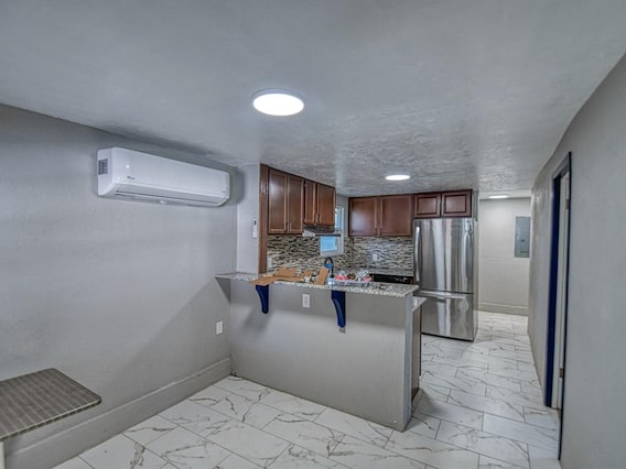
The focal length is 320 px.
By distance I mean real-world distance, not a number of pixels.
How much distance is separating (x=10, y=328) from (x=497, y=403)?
370cm

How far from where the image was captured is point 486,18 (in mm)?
1052

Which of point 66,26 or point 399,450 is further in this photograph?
point 399,450

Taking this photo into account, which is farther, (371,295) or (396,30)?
(371,295)

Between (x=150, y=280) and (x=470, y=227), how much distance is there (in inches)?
158

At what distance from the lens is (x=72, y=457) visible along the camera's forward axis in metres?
2.11

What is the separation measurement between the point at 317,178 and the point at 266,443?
9.18ft

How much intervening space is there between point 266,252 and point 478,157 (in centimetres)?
216

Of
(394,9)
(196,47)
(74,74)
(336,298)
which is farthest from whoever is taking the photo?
(336,298)

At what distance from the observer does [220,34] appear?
115cm

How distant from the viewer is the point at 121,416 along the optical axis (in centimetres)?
241

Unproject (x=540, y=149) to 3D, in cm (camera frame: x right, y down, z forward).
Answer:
(179, -67, 258)

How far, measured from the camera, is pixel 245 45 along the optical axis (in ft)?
3.98

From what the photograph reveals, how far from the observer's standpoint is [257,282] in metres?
2.86

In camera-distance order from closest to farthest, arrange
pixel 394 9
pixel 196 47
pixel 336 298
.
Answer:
pixel 394 9
pixel 196 47
pixel 336 298

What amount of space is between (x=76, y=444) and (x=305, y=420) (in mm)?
1591

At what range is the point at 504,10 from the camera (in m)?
1.01

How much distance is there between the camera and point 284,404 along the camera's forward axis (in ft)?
9.32

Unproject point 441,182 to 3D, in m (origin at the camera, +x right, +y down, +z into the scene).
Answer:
(1.62, -0.66, 4.12)

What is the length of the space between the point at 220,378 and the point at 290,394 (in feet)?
2.55

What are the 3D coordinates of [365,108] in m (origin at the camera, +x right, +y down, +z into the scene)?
(0.29, -0.70, 1.81)

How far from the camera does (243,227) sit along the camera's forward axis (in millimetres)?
3374

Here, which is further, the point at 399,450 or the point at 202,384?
the point at 202,384
